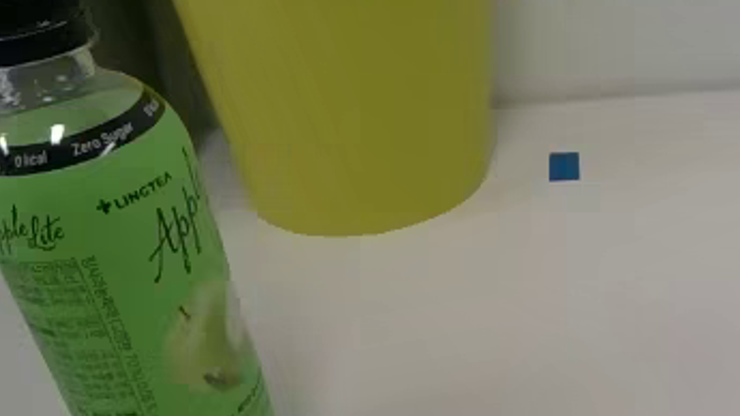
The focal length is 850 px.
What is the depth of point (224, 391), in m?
0.271
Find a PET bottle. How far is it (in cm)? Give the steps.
Location: (123, 301)
Edges: (16, 302), (210, 210)
Span in the image = √((210 − 16)² + (302 − 210)²) = 215 px
Real span ≈ 6.0 cm
Depth = focal length × real span / span in the image = 850 × 6.0 / 215 = 23.7 cm
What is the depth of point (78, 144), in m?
0.216
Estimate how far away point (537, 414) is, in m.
0.353
